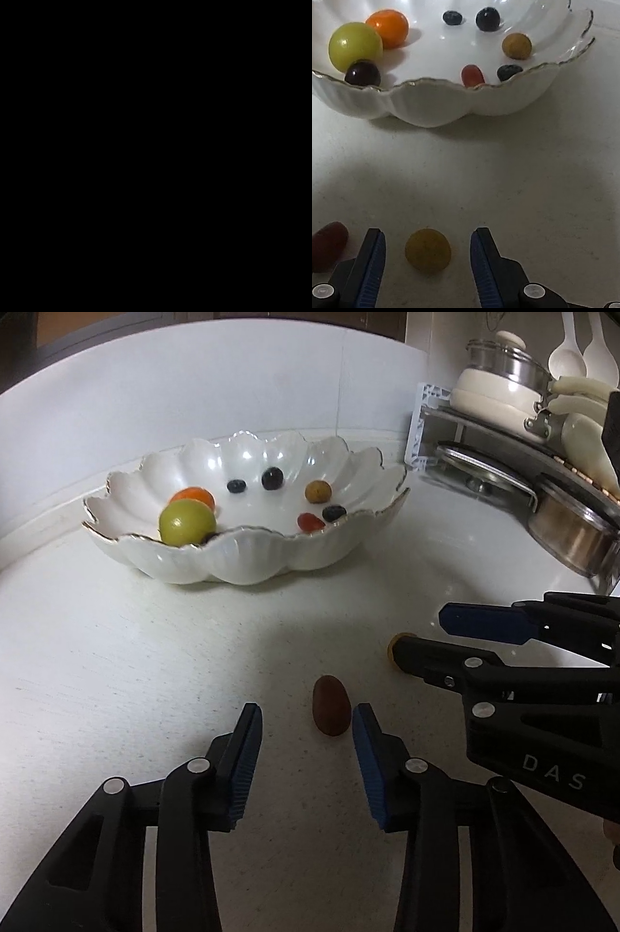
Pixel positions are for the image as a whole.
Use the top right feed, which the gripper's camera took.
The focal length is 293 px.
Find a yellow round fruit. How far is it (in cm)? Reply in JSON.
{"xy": [428, 251], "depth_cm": 13.6}
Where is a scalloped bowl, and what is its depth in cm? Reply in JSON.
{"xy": [485, 106], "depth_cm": 16.5}
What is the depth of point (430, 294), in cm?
13.7
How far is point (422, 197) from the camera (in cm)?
17.6
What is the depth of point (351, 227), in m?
0.165
